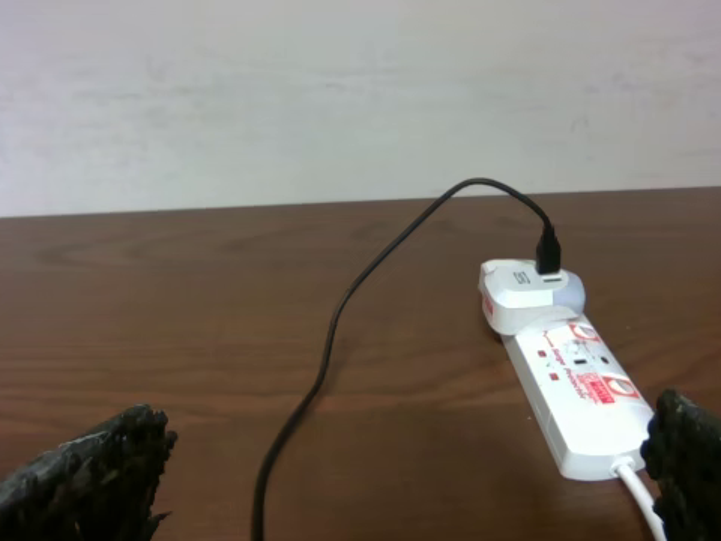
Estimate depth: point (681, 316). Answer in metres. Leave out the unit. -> 0.381
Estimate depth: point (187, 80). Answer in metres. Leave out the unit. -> 0.543
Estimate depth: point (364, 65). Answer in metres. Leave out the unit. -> 0.539
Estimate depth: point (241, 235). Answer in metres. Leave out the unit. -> 0.549
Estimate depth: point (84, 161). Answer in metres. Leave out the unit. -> 0.588
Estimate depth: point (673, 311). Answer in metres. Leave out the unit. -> 0.386
